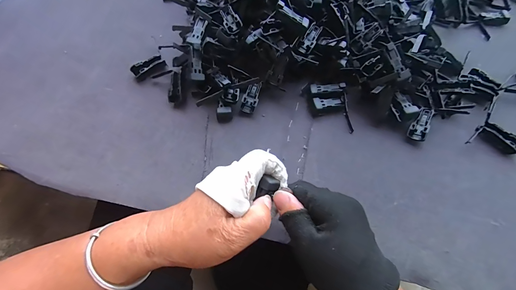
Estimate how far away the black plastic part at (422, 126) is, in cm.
32.7
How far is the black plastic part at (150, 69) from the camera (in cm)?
37.1
